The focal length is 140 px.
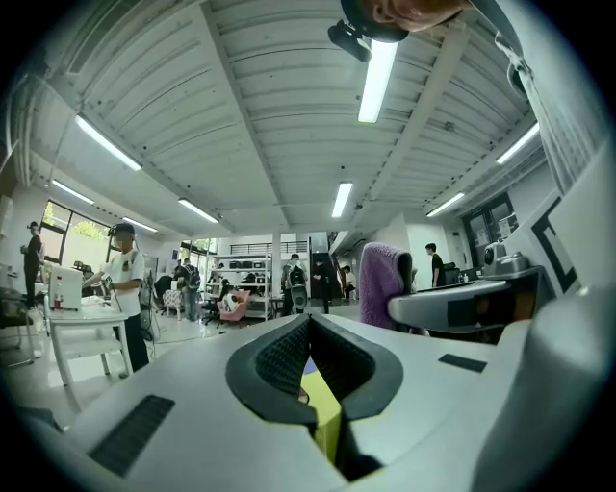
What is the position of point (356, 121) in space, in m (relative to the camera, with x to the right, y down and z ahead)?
(0.689, -1.719, 1.637)

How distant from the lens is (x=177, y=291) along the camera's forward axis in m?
3.223

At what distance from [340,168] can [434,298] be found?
298.4 centimetres

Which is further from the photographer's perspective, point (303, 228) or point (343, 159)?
point (303, 228)

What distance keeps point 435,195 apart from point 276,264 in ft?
18.059

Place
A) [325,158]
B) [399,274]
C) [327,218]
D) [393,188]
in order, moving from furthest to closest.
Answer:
[327,218] → [393,188] → [325,158] → [399,274]

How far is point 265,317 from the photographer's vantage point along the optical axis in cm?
397.1

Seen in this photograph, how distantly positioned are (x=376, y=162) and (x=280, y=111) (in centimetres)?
192.0

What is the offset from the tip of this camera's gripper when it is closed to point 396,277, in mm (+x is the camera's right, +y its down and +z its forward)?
(81, -19, 21)

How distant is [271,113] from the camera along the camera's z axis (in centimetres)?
150.4

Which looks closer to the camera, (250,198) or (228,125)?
(228,125)

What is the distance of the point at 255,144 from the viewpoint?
1808mm

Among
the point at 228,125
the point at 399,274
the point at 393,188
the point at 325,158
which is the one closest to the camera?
the point at 399,274

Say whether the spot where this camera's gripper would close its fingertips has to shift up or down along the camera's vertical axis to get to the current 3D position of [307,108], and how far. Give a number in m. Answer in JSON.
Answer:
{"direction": "up", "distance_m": 1.790}

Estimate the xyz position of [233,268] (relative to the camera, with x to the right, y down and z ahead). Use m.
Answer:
(-2.482, 0.867, 4.487)

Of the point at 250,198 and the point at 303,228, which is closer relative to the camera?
the point at 250,198

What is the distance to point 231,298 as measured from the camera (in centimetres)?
336.5

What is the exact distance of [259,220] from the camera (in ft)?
15.186

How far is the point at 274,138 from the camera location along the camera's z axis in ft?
6.236

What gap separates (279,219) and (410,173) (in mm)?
3869

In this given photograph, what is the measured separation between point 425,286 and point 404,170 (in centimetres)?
336.1

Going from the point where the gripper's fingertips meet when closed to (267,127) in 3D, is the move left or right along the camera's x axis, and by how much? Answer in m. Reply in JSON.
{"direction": "left", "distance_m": 0.585}

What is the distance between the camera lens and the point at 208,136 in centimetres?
164.2

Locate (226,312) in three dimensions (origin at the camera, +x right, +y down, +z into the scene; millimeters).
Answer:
(-2048, 1776, 3172)

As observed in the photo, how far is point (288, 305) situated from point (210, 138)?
372.6cm

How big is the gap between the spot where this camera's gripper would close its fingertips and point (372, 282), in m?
0.073

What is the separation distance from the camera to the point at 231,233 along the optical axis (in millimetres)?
5144
